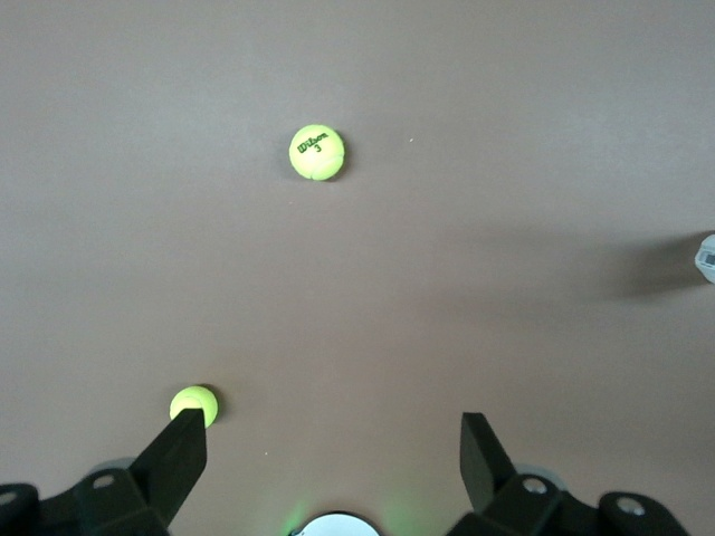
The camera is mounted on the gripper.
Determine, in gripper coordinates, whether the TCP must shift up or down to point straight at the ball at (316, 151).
up
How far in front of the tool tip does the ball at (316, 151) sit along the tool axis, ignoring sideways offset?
383 millimeters
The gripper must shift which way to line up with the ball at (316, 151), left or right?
left
